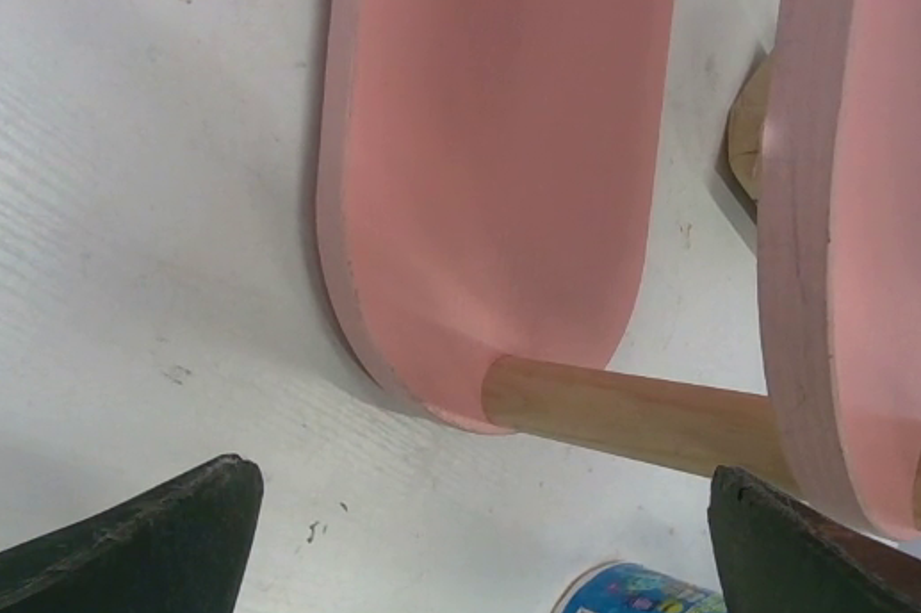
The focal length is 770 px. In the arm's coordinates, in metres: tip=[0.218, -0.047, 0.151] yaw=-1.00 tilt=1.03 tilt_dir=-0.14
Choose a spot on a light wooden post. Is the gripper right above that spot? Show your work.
Light wooden post: at (645, 419)
Going straight down, the gripper lands at: (162, 385)
Offset right in the image ≈ 0.104 m
Offset up in the image ≈ -0.010 m
Image right, in the arm's axes = (cos(yaw), sin(yaw)) = (cos(-1.00), sin(-1.00)) = (0.540, -0.841)
Image up, in the arm's axes = (-sin(yaw), cos(yaw)) = (0.841, 0.540)
Move = offset right · image right + offset up · image up = 0.104 · (0.540, -0.841) + (-0.010) · (0.841, 0.540) = (0.048, -0.093) m
Goal = tip + move = (0.218, -0.047) + (0.048, -0.093) = (0.266, -0.140) m
Distance to move = √(0.048² + (-0.093)²) = 0.105 m
Lined up (within 0.02 m)? 0.105 ≥ 0.02, so no
